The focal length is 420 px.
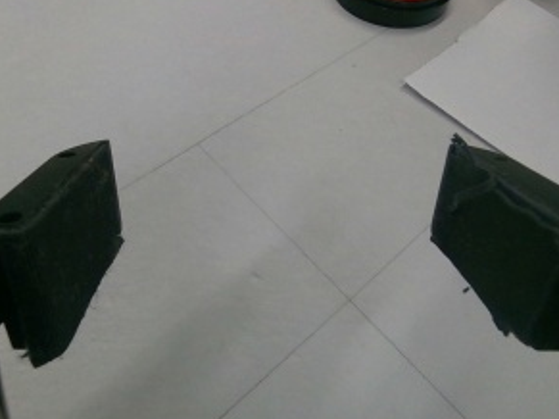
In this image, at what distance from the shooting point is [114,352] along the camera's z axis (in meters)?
0.134

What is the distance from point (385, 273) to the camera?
0.159 m

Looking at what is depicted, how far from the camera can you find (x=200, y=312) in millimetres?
144

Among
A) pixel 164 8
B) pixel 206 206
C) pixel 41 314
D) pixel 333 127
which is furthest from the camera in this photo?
pixel 164 8

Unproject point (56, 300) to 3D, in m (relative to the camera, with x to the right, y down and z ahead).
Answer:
(-0.040, 0.016, 0.072)

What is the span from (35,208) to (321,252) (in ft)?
0.361

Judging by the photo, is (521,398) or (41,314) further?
(521,398)

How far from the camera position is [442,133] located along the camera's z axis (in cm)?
19.8

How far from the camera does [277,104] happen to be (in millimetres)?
198

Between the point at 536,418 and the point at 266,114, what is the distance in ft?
0.499

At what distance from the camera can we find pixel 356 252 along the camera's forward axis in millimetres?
162

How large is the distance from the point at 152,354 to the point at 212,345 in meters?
0.020

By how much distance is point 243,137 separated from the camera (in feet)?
0.610

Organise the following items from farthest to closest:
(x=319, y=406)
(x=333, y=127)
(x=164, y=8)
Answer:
(x=164, y=8) → (x=333, y=127) → (x=319, y=406)

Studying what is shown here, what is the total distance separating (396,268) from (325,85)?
3.86 inches

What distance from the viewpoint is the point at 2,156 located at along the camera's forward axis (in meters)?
0.168

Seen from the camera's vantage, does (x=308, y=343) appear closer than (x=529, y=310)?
No

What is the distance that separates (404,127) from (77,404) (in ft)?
0.563

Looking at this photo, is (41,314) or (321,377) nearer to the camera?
(41,314)

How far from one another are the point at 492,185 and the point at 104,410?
0.405 ft

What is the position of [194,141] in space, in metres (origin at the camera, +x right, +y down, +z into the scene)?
(-0.038, -0.030, 0.183)

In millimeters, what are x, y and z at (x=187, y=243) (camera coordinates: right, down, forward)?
(-35, 13, 157)

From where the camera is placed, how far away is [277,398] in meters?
0.132
